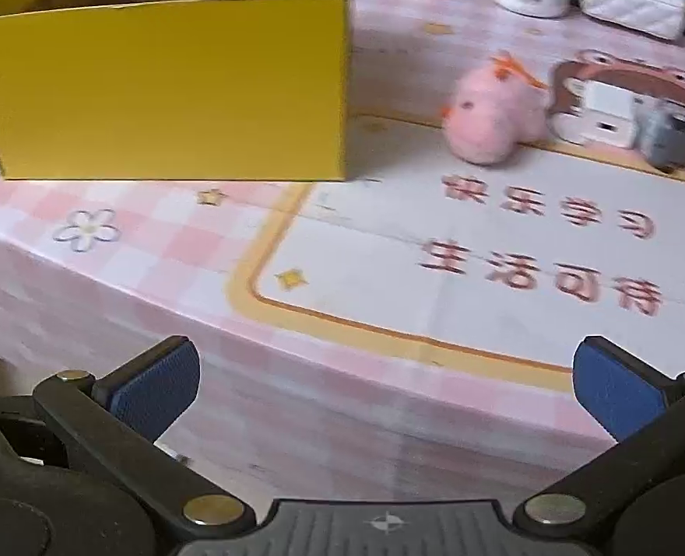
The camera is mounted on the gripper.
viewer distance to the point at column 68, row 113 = 31 centimeters
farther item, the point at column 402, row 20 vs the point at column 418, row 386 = the point at column 402, row 20
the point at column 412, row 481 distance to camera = 29 centimeters
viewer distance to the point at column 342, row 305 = 28 centimeters
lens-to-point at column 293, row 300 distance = 28 centimeters
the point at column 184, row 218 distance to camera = 32 centimeters
